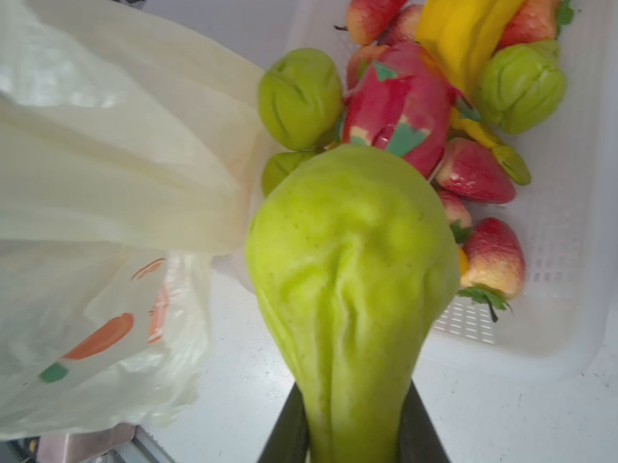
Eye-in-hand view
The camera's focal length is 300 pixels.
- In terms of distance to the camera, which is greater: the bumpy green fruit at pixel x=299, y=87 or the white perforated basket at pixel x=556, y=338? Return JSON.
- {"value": "bumpy green fruit"}
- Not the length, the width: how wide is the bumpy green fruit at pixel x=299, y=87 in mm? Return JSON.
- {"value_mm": 67}
